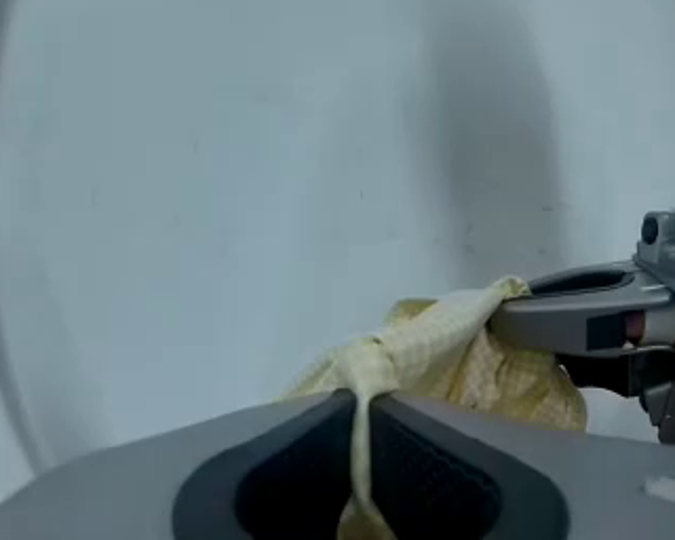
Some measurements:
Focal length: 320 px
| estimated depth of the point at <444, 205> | 450 mm |
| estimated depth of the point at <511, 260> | 503 mm |
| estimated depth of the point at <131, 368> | 451 mm |
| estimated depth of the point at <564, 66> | 402 mm |
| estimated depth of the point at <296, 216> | 419 mm |
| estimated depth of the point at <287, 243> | 430 mm |
